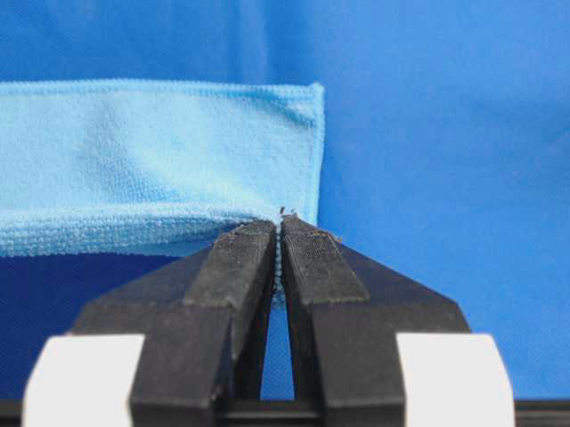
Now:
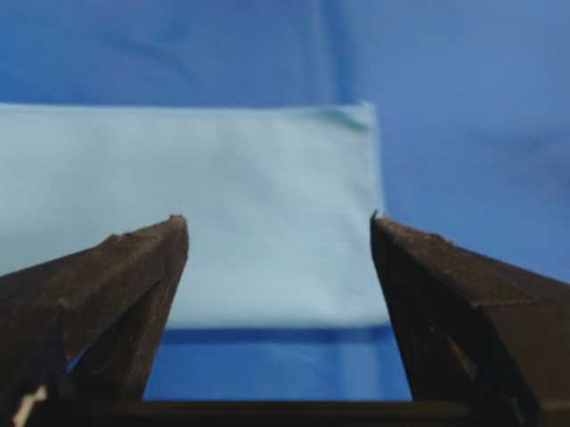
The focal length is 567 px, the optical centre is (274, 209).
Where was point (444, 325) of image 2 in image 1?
on the gripper
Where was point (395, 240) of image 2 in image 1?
on the gripper
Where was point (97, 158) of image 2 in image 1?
out of view
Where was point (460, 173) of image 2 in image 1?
[426, 134]
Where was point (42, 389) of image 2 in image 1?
on the gripper
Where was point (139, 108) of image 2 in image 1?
out of view
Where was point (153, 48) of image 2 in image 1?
out of view
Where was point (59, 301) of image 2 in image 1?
on the gripper
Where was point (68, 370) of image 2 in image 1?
on the gripper
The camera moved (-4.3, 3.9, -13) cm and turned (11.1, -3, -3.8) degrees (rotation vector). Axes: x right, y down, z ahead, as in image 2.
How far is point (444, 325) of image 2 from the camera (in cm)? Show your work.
Match in image 1: it moves with the camera, so can't triangulate
Depth ≈ 10.8 cm
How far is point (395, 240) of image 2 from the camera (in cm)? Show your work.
Match in image 1: it moves with the camera, so can't triangulate
Depth ≈ 13.7 cm
